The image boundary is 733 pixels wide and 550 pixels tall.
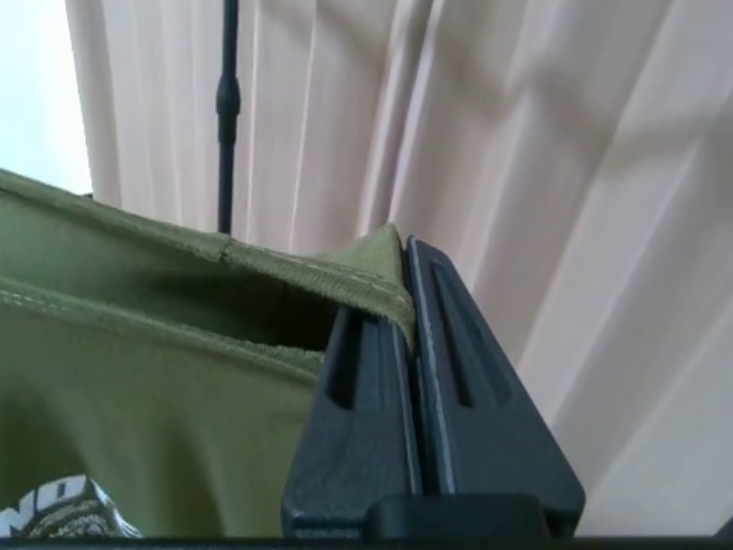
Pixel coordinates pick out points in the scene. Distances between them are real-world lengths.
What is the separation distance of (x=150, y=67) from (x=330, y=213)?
0.562 m

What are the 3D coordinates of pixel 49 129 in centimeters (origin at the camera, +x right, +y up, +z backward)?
(-94.8, 43.7, -146.7)

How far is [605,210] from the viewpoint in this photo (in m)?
0.589

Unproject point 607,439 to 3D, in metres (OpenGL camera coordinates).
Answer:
(0.343, -0.234, -0.703)

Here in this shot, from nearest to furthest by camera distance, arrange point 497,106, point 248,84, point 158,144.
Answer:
point 497,106 < point 248,84 < point 158,144

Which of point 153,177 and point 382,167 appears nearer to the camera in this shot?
point 382,167

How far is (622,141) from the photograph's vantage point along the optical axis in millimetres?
538

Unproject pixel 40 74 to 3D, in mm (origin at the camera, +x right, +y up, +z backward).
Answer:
(-904, 558, -1357)

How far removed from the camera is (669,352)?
600 millimetres

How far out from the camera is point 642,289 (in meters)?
0.614

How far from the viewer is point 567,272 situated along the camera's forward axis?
0.640 m

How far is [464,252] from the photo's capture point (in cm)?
76.0

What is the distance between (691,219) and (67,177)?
1695 mm

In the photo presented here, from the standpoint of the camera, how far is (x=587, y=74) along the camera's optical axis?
528mm

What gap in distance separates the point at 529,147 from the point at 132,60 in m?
0.901

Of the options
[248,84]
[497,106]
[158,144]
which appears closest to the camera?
[497,106]

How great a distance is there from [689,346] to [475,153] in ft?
1.157

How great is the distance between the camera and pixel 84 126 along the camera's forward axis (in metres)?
1.356

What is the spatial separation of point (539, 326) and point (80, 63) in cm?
125.3

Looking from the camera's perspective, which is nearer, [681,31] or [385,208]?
[681,31]

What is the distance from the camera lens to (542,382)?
75.0 centimetres

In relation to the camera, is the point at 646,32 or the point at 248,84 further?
the point at 248,84

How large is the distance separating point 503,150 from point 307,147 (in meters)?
0.313
